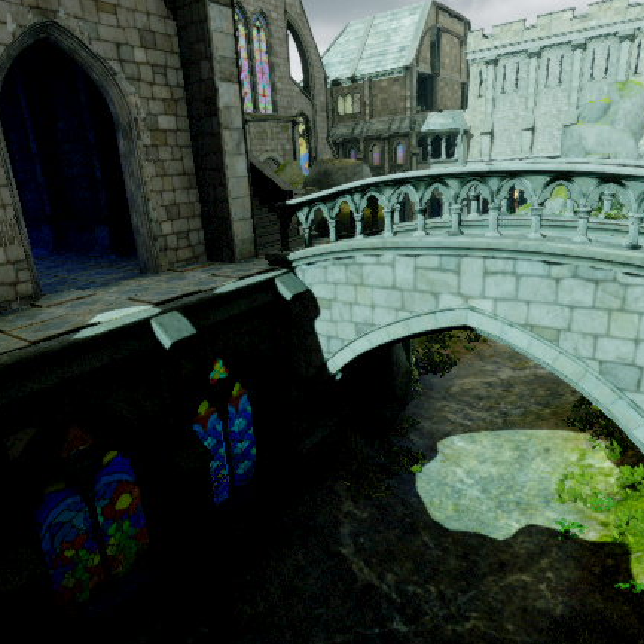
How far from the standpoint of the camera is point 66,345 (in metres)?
6.70

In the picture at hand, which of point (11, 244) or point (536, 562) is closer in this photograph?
point (11, 244)

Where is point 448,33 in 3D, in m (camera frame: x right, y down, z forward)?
(12.54, -28.88, 48.04)

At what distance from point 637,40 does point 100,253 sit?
4143 centimetres

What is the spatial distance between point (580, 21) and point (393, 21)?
54.3ft

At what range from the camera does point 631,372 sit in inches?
301

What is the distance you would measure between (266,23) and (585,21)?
2430cm

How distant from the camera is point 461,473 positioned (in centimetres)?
1327

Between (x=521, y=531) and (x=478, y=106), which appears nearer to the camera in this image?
(x=521, y=531)

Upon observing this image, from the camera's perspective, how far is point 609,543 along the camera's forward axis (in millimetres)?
10247

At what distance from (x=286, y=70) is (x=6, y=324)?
34.8 metres

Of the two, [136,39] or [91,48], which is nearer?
[91,48]

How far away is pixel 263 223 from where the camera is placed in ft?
44.3

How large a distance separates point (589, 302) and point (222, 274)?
23.0ft

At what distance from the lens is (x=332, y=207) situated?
10.1 meters

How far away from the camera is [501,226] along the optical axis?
36.3ft

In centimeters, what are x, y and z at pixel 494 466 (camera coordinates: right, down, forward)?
(475, 400, 1342)

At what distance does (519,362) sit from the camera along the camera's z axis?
20.2m

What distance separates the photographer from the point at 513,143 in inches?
1659

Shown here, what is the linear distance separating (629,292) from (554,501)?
21.7 ft

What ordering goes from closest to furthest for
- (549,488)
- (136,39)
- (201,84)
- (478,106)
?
(136,39)
(201,84)
(549,488)
(478,106)

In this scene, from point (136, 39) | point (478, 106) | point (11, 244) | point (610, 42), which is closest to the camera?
point (11, 244)

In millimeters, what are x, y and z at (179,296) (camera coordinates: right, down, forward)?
(-2656, -469, 8693)
